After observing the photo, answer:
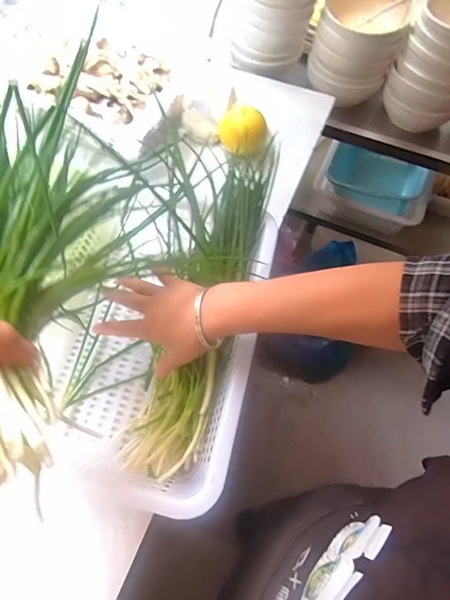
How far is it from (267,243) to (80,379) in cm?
30.0

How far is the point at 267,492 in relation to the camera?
1.14 m

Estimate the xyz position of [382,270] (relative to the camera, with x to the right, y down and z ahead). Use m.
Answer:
(0.135, -0.025, 0.332)

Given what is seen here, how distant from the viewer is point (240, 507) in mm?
1120

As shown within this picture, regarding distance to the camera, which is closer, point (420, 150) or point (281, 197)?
point (281, 197)

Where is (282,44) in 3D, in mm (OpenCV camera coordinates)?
(128, -568, 865)

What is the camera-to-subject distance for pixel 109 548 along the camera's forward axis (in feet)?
1.42

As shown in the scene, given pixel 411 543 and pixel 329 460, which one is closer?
pixel 411 543

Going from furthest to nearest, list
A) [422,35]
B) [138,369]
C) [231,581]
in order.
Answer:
1. [231,581]
2. [422,35]
3. [138,369]

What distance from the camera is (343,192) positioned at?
103.1cm

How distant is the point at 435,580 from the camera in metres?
0.20

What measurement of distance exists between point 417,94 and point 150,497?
0.89 m

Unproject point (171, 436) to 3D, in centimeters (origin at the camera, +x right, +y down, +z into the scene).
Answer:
(-6.1, 15.6, 44.6)

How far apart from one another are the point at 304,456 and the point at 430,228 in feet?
2.56

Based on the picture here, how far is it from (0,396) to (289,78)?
0.96m

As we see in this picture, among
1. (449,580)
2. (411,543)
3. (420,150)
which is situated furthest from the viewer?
(420,150)

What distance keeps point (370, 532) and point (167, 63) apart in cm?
94.6

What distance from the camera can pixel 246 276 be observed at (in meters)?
0.46

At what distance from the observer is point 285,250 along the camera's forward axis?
3.202 feet

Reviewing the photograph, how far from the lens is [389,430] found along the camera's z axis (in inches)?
49.32

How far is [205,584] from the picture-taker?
3.355ft

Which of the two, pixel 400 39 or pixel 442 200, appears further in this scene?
pixel 442 200

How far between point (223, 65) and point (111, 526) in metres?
0.91
